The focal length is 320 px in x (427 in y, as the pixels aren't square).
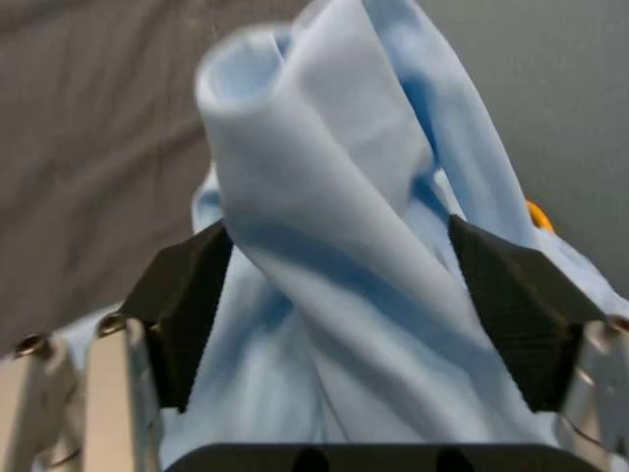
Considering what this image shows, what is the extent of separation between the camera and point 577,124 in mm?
341

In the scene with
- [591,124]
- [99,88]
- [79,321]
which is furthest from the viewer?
[591,124]

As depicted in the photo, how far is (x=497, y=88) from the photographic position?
0.380 m

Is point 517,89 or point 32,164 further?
point 517,89

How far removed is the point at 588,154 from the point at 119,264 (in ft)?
1.479

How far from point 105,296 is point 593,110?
45.7 cm

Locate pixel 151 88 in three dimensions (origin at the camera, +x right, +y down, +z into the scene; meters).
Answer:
(-0.128, -0.090, 0.253)

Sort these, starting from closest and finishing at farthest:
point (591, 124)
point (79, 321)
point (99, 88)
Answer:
point (79, 321), point (99, 88), point (591, 124)

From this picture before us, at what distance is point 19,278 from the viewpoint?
178 millimetres

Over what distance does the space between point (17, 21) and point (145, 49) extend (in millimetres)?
91

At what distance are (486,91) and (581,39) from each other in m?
0.091

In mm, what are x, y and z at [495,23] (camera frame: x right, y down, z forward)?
(211, -186, 363)

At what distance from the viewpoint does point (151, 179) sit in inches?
8.79

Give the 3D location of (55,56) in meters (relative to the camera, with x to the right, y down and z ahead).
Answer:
(-0.197, -0.105, 0.241)

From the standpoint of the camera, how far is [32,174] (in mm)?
203

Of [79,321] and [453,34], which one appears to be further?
[453,34]

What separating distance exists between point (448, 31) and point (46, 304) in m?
0.444

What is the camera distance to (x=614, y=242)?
0.349 metres

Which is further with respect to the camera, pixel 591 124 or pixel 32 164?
pixel 591 124

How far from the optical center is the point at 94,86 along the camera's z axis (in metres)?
0.241

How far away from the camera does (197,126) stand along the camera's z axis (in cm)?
25.0

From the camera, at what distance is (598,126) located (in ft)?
1.082

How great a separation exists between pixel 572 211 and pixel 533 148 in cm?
7.0
